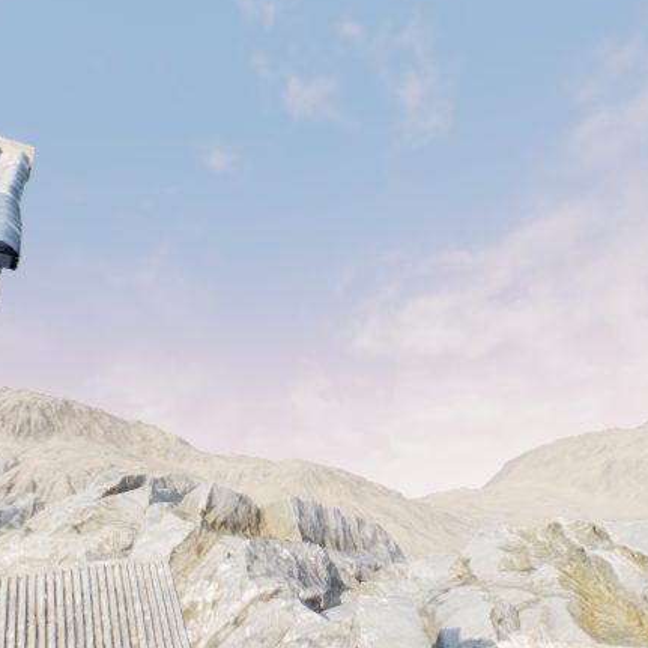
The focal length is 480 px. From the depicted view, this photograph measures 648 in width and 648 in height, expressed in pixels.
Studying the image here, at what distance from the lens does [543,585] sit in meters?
18.0

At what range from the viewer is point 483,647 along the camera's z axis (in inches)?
530

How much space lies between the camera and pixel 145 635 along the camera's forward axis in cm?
1106

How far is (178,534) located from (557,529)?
2396 centimetres

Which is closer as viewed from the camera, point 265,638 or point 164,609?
point 164,609

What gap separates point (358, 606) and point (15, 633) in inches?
488

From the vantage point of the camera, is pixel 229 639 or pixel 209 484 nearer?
pixel 229 639

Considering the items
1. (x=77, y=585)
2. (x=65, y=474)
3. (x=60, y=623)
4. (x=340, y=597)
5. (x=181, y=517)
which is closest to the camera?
(x=60, y=623)

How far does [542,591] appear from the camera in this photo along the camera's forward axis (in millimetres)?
17644

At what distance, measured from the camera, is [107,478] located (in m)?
49.0

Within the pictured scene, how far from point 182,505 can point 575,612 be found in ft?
95.7

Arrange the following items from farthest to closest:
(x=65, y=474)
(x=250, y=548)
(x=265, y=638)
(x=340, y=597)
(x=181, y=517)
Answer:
(x=65, y=474), (x=181, y=517), (x=340, y=597), (x=250, y=548), (x=265, y=638)

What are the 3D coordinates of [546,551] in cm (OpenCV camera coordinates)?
(1015, 1042, 2153)

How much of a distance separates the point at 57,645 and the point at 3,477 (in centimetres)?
7400

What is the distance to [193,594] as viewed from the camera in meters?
24.2

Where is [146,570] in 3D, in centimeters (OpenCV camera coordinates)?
(-476, 666, 1273)

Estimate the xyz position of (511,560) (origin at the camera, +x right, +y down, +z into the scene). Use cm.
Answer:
(850, 1075, 2136)

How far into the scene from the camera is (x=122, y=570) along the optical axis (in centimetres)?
1247

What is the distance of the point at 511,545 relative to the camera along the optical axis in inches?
917

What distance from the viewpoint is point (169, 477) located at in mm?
51329

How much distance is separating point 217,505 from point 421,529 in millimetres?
49350

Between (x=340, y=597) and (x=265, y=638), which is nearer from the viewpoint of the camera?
(x=265, y=638)

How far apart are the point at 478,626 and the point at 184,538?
913 inches
